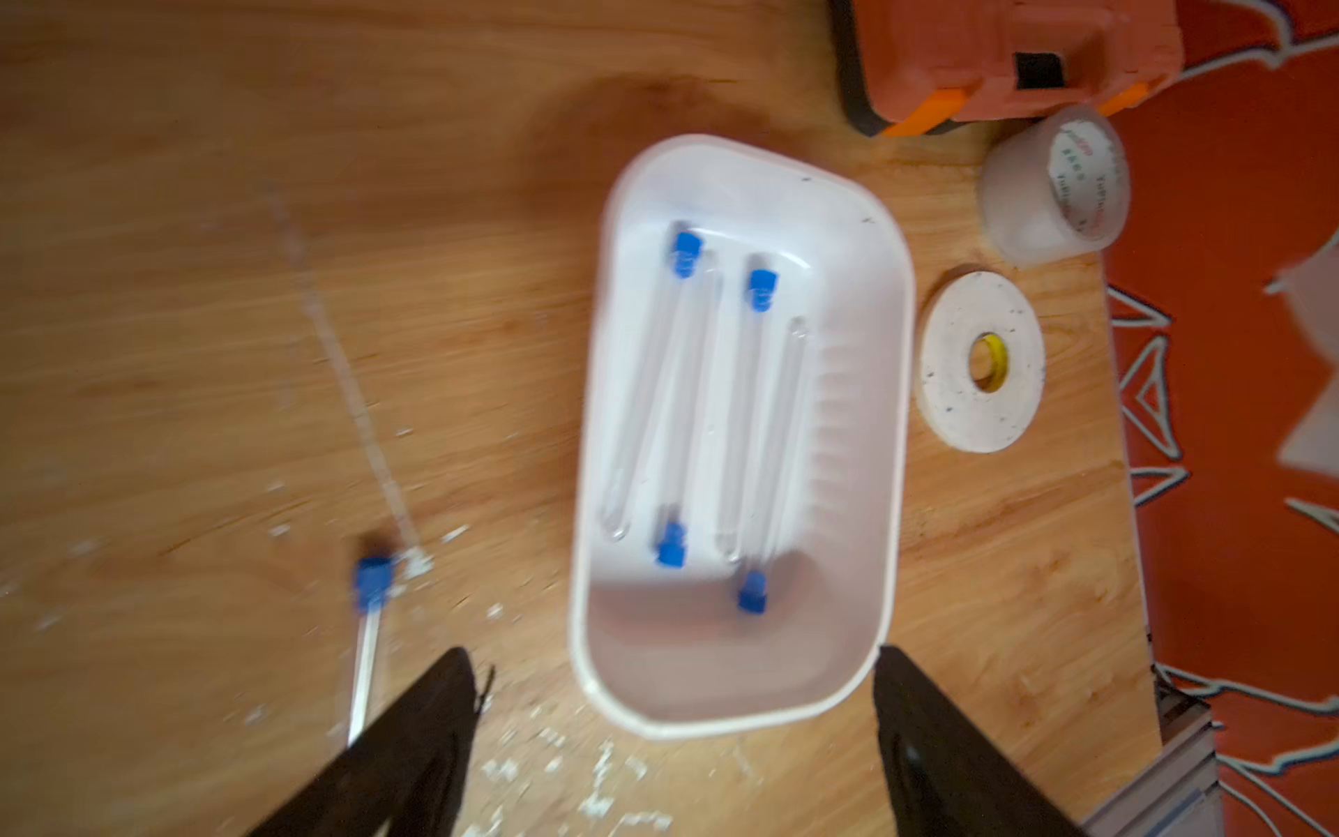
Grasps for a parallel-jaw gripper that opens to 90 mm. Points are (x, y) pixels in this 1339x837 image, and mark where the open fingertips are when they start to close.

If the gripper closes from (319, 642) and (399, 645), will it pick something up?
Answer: No

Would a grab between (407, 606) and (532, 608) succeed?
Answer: No

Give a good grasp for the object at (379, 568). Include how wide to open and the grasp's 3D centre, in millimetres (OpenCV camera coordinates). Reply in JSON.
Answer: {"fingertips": [[330, 582], [419, 585]], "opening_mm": 37, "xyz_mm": [-141, 78, 218]}

